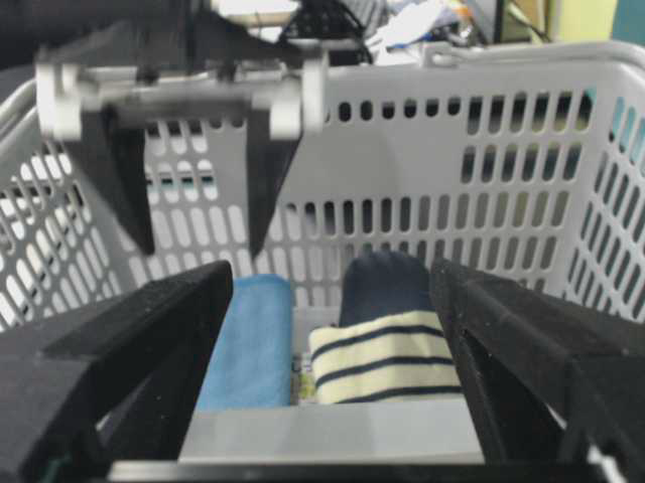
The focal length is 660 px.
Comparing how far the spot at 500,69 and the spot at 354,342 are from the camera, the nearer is the spot at 354,342.
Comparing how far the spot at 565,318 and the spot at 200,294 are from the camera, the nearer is the spot at 565,318.
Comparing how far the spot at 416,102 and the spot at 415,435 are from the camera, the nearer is the spot at 415,435.
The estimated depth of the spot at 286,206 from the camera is 20.5 inches.
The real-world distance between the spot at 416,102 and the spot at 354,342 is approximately 7.3 inches.
